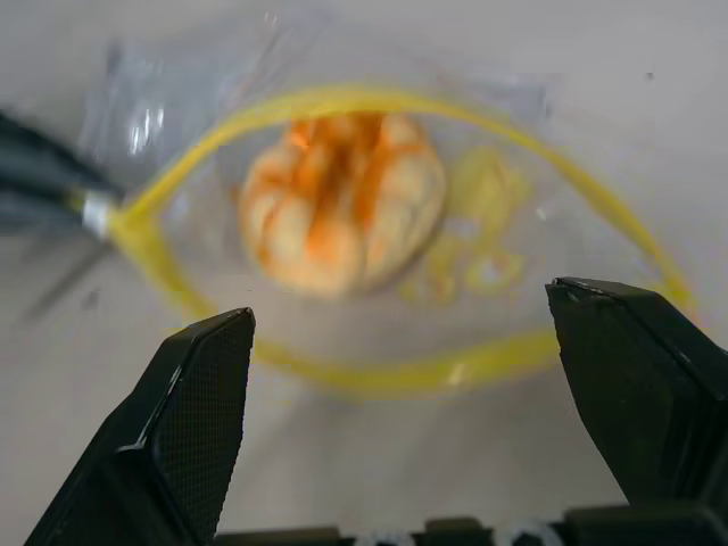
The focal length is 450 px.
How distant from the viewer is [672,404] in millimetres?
60

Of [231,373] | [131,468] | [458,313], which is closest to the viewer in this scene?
[131,468]

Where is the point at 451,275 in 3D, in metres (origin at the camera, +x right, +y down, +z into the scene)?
(0.036, 0.001, 0.171)

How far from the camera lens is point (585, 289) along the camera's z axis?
8.3cm

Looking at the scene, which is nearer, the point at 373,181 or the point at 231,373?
the point at 231,373

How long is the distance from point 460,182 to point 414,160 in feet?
0.103

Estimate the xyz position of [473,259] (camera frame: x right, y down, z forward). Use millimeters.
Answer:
(45, -5, 174)

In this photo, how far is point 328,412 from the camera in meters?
0.144

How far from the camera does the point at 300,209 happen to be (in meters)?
0.164

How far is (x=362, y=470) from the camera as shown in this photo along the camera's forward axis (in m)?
0.133

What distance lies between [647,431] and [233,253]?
162 millimetres

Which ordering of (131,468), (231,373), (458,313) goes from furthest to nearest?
(458,313), (231,373), (131,468)

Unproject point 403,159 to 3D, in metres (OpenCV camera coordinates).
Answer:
(0.018, -0.044, 0.174)

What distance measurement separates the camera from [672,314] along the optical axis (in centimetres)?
6.9

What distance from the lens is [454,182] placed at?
0.196 meters

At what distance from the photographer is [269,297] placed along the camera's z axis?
17.9cm

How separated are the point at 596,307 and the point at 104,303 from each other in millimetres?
185

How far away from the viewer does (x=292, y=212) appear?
0.164 meters

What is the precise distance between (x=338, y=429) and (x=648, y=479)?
0.091 m

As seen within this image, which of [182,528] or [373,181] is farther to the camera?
[373,181]

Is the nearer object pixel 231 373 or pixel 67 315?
pixel 231 373

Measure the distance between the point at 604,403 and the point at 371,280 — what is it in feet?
0.326

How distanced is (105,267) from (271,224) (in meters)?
0.088
